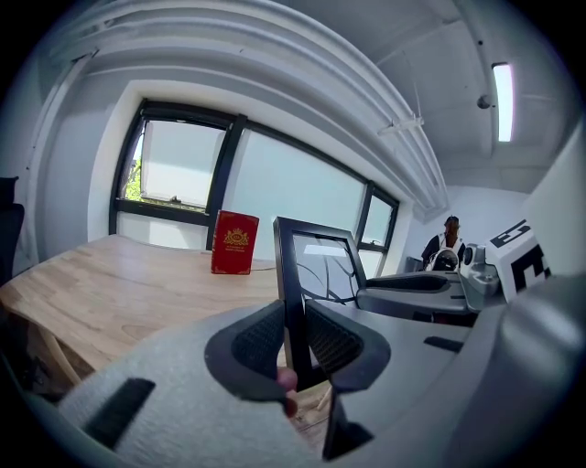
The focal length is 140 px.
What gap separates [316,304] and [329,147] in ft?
4.621

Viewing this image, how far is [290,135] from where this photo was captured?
43.93 inches

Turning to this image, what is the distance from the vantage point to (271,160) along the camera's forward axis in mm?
1163

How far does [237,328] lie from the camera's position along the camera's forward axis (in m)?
0.061

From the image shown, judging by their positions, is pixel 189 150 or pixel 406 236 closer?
pixel 189 150

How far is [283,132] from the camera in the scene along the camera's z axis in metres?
1.086

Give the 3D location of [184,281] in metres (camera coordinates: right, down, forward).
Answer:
(-0.390, 0.176, 0.410)

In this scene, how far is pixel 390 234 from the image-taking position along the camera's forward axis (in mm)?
2053

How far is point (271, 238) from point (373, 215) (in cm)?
150.2

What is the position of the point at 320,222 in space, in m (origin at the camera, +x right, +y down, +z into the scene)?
(0.319, -0.113, 1.509)

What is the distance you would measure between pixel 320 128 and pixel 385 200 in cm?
154.5

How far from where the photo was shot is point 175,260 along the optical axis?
0.517 metres

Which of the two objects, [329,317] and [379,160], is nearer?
[329,317]

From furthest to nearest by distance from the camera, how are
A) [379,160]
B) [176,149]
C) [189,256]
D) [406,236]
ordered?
1. [406,236]
2. [379,160]
3. [176,149]
4. [189,256]

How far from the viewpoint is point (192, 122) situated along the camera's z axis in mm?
769

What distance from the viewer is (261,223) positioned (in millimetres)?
1242

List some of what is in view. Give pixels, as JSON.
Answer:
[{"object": "person", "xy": [443, 245]}]

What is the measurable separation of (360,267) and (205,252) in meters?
0.810
